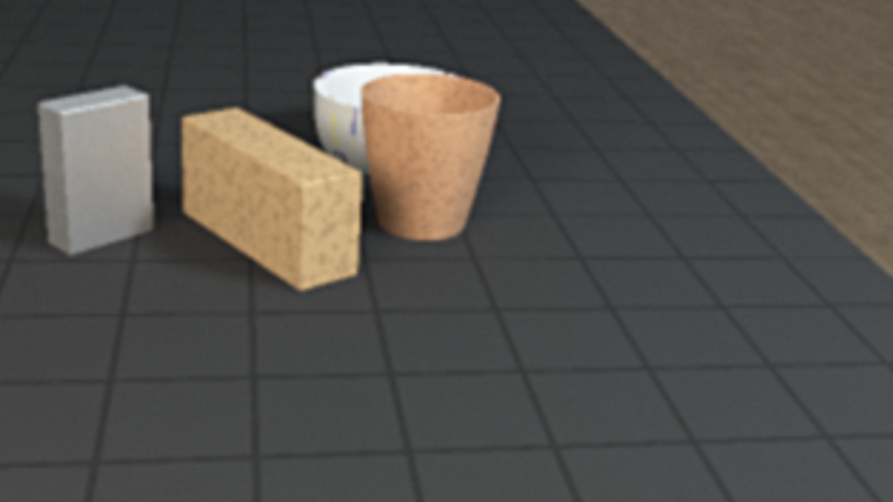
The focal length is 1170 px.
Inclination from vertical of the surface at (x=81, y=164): 0 deg
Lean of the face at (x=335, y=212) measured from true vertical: 0 deg
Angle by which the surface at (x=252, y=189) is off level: 90 deg
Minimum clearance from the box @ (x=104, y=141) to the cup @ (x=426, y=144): 10.5 centimeters
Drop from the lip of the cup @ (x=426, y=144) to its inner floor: 6.9 centimeters
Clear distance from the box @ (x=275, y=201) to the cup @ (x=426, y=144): 3.5 centimeters
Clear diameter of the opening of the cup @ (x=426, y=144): 7.0 centimeters
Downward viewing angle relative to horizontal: 24 deg
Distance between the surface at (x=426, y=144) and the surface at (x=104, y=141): 15.5 centimeters
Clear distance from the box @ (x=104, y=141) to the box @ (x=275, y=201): 2.5 centimeters
